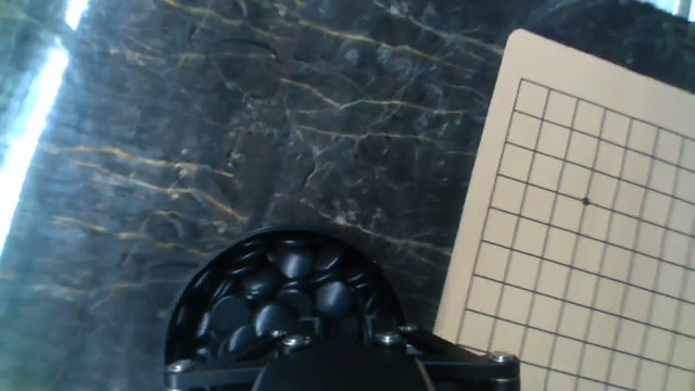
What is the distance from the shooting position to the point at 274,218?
313 mm

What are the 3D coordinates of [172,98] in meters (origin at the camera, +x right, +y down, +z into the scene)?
(-0.111, -0.058, 0.307)

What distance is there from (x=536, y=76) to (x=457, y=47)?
6.2 centimetres

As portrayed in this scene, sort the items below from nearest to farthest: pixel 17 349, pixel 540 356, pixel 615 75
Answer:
1. pixel 17 349
2. pixel 540 356
3. pixel 615 75

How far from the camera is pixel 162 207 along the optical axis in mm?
302

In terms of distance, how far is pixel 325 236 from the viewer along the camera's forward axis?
0.272 m

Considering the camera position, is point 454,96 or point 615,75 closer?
point 454,96

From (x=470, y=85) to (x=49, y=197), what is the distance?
278 millimetres

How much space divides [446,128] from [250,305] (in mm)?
176

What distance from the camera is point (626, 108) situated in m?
0.364

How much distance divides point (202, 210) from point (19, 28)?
0.501 ft

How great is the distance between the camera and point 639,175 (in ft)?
1.186

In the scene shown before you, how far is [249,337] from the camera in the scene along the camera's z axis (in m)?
0.265

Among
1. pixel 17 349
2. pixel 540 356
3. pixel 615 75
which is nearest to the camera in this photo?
pixel 17 349

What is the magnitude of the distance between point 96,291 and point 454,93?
0.857 feet

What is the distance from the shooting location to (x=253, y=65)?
0.318 metres

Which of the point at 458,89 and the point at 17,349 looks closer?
the point at 17,349

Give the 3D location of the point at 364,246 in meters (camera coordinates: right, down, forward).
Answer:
(0.009, 0.036, 0.323)

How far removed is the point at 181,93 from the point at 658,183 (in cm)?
34.2

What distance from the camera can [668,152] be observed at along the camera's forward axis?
36.7 cm

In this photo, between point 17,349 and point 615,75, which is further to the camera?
point 615,75

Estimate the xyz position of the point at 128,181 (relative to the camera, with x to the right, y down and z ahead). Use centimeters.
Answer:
(-13.5, -0.5, 29.9)

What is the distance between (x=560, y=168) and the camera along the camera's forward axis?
0.351 metres
